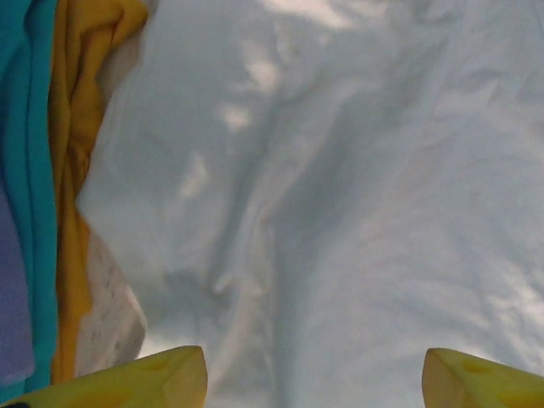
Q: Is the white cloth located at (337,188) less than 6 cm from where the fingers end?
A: nope
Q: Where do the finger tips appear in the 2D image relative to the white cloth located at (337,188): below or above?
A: below
